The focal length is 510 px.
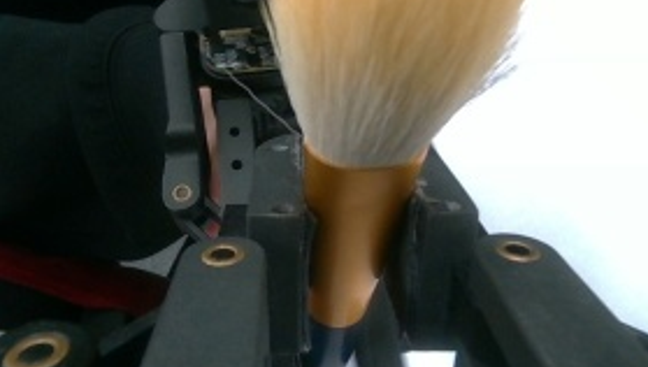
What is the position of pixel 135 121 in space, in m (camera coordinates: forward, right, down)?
(0.255, -0.097, -0.032)

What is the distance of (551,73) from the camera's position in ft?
1.128

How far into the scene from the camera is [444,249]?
3.26 inches

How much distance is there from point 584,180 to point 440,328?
224 millimetres

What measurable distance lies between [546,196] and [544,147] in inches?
1.52

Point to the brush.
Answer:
[393,42]

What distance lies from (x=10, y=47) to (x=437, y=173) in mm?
275

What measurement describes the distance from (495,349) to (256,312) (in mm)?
36

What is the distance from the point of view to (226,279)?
69mm

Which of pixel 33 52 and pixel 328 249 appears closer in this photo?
pixel 328 249

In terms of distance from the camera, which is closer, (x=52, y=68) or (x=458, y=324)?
(x=458, y=324)

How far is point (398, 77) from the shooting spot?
71 mm

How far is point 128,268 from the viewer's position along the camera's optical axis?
1.102 ft

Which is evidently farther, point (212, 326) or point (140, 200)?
point (140, 200)

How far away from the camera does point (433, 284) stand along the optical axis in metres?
0.085

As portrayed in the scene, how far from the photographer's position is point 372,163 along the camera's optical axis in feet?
0.273

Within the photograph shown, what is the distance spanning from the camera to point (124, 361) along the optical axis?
0.070 m

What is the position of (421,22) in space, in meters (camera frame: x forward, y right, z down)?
(0.067, 0.013, -0.021)
